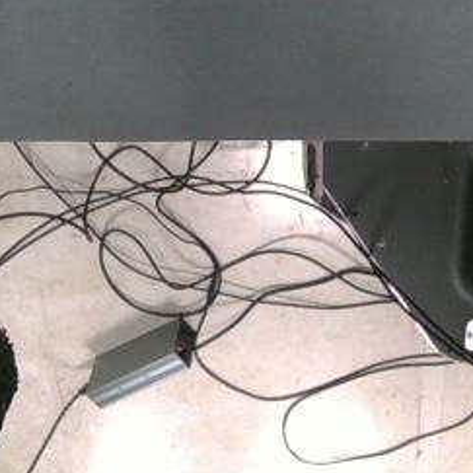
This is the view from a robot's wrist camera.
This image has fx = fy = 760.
How far back from the lens is the small grey box at pixel (141,364), in cm? Number only. 139
Looking at this picture, how long is the small grey box at pixel (141,364), in cm? Number only. 23
